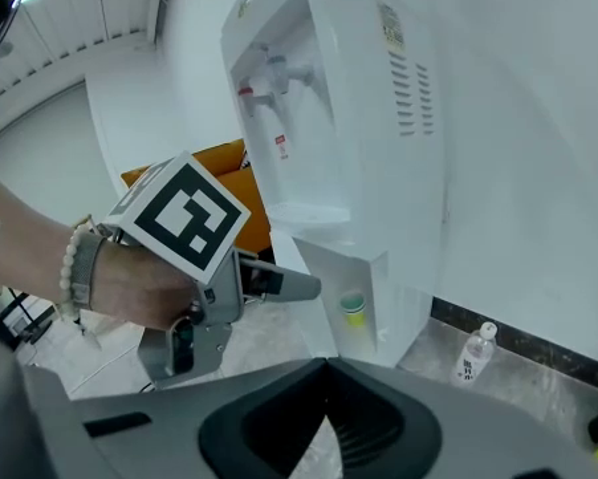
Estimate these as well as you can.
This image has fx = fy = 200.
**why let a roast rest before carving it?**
Resting helps the meat hold on to its juices when you cut it.

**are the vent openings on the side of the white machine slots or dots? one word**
Slots

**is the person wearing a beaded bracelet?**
Yes, there's a pale beaded bracelet on their wrist.

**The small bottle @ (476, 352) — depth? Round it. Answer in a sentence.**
It's about 26 cm away.

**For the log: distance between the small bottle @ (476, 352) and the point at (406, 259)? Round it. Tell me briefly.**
Around 25 cm.

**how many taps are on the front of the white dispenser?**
Two taps

